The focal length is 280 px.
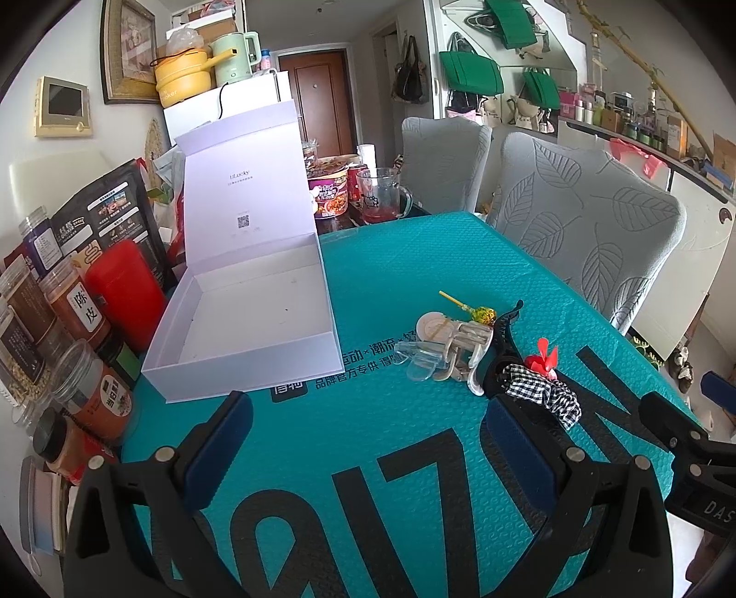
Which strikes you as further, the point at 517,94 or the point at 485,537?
the point at 517,94

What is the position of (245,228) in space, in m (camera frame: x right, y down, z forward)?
(-0.185, -0.126, 0.391)

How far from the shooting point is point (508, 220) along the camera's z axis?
53.8 cm

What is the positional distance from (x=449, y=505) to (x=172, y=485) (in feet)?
0.635

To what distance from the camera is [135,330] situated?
0.302 m

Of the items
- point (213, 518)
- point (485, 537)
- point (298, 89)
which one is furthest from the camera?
point (298, 89)

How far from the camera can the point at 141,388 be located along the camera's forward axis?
0.897 ft

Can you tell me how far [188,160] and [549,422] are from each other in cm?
64.4

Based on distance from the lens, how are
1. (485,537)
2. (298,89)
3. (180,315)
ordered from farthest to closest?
(298,89) → (180,315) → (485,537)

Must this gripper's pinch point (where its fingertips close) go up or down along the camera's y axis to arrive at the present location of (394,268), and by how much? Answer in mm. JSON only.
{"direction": "up", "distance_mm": 96}

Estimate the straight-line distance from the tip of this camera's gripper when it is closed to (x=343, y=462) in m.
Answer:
0.119

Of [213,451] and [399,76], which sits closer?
[213,451]

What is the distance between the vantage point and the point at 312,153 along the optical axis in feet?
2.614

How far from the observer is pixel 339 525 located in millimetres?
166

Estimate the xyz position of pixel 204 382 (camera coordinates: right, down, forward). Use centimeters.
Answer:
(-16.5, 7.3, 24.9)

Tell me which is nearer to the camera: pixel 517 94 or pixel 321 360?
pixel 321 360

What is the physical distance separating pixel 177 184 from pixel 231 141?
25.8cm

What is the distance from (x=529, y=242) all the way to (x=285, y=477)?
57.7 cm

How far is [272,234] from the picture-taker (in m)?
0.396

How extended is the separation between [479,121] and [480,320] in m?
1.955

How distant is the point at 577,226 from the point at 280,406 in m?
0.568

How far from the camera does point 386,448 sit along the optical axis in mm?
214

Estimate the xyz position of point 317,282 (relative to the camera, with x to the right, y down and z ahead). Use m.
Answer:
(-0.069, -0.041, 0.397)

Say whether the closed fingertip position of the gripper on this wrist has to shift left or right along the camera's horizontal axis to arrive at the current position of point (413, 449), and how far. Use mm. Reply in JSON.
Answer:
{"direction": "right", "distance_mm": 39}

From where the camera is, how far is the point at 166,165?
0.510 meters

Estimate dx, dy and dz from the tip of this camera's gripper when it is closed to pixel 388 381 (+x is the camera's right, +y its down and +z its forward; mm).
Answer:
(22, 33, 135)

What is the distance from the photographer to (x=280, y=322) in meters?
0.341
